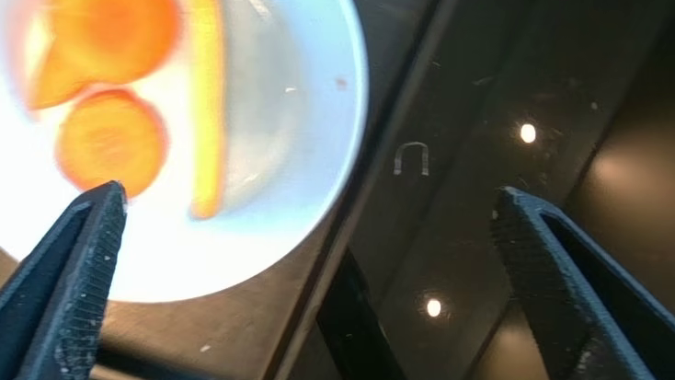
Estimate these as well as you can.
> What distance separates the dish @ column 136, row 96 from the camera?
8.2 inches, roughly.
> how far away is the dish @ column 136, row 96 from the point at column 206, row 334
Estimated: 3.9 inches.
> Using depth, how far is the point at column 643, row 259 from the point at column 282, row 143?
Looks like 6.4 inches.
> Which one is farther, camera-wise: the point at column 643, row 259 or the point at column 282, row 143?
The farther one is the point at column 643, row 259.
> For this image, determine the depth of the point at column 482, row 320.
Somewhere near 10.2 inches.
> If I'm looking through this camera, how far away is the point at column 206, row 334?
It's 9.2 inches away.
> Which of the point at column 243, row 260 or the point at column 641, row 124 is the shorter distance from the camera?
It looks like the point at column 243, row 260 is nearer.
